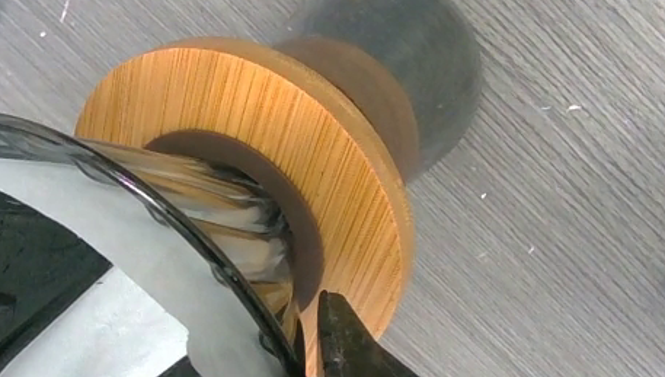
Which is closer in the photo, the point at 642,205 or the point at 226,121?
the point at 226,121

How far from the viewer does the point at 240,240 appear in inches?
4.52

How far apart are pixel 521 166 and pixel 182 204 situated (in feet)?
0.68

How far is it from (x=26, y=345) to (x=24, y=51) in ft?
0.90

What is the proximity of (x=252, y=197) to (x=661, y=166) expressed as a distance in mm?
197

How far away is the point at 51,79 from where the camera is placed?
14.05 inches

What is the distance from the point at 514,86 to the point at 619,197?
0.07 metres

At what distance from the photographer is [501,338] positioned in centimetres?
32.6

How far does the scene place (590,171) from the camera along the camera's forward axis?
271 millimetres

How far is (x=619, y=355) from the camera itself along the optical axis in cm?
30.5

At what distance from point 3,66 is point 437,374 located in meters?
0.31

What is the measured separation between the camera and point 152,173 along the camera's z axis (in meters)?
0.11

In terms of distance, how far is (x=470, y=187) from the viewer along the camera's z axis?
294 millimetres

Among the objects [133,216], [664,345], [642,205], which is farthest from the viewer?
[664,345]

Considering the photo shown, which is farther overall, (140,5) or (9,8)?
(9,8)

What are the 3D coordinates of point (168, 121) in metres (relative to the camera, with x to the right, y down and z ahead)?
(-0.038, -0.015, 0.146)

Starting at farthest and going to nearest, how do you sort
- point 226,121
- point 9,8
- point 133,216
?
1. point 9,8
2. point 226,121
3. point 133,216

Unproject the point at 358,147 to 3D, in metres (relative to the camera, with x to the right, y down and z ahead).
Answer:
(0.005, -0.009, 0.136)

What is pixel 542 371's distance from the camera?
1.069 feet

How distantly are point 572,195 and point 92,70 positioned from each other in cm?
25.4

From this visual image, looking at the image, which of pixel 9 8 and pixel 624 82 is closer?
pixel 624 82

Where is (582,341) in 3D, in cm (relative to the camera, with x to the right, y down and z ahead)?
(12.2, 7.5, 30.9)

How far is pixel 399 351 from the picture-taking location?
0.35m
